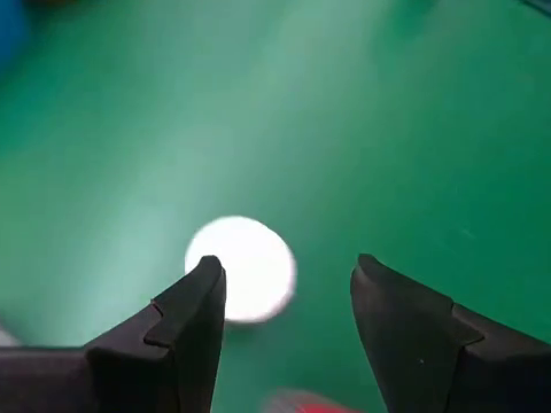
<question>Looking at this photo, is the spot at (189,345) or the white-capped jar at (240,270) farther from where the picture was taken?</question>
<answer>The white-capped jar at (240,270)</answer>
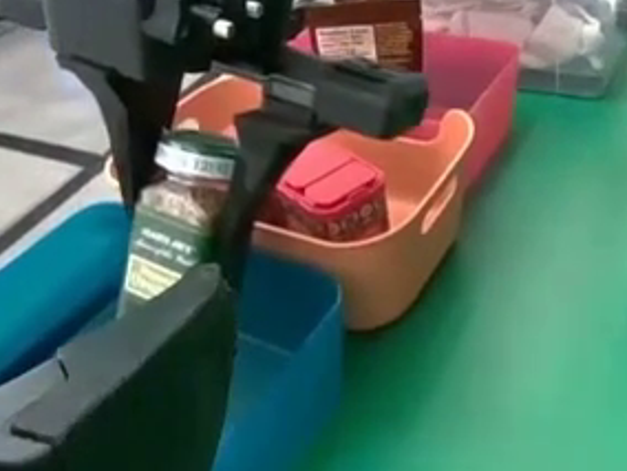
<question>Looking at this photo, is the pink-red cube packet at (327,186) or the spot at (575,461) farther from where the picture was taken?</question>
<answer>The pink-red cube packet at (327,186)</answer>
